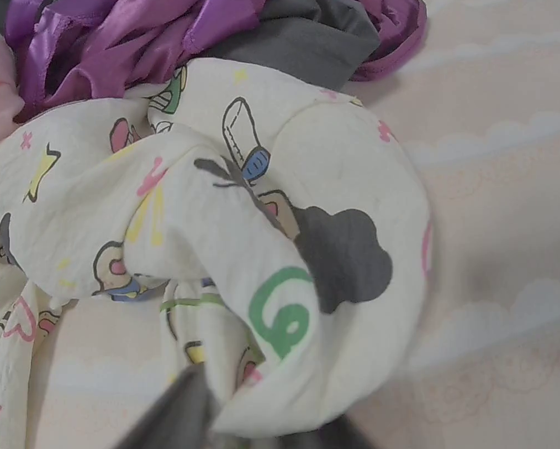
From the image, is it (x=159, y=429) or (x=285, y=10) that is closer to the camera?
(x=159, y=429)

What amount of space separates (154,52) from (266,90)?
5.6cm

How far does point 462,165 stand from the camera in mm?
114

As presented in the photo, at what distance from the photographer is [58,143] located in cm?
8.1

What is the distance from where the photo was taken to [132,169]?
9.3cm

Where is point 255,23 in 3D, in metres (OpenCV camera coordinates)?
(-0.008, -0.089, 0.111)

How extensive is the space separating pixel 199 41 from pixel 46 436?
0.197 meters

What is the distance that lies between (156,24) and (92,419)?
0.591 feet

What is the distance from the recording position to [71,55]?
0.104 metres

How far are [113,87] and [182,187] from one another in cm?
7.5

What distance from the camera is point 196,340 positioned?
10.7 cm

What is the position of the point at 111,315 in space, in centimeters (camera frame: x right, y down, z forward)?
(-7.7, 4.3, 11.4)

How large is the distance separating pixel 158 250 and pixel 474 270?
107 mm

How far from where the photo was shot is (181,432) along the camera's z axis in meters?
0.073

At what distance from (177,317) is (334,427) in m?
0.073

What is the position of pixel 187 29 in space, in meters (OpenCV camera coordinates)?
(-0.039, -0.089, 0.108)

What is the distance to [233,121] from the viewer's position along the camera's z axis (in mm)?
114

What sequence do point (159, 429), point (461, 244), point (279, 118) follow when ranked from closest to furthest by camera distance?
1. point (159, 429)
2. point (461, 244)
3. point (279, 118)

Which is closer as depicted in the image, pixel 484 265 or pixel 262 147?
pixel 484 265

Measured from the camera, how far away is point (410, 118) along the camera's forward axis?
0.133m

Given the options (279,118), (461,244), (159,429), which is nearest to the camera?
(159,429)

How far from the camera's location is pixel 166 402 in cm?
8.3

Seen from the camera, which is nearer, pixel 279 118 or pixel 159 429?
pixel 159 429
